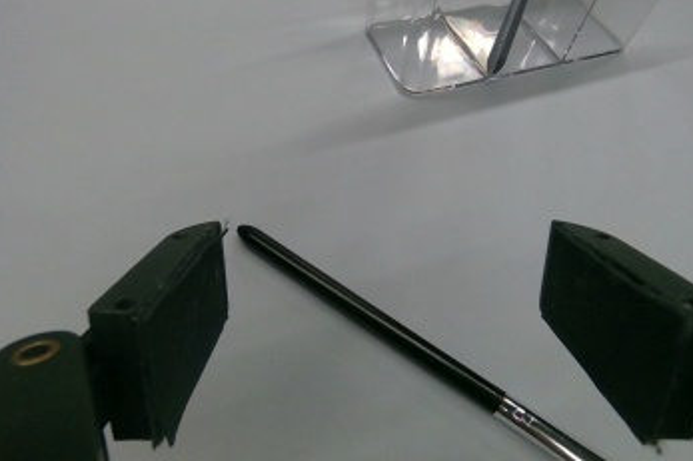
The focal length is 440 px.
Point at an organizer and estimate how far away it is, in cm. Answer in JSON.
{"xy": [438, 26], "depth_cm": 19.2}
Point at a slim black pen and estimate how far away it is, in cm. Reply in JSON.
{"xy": [484, 394], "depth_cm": 12.9}
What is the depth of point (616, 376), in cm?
7.7
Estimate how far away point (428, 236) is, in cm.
16.3
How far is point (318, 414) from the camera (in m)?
0.129
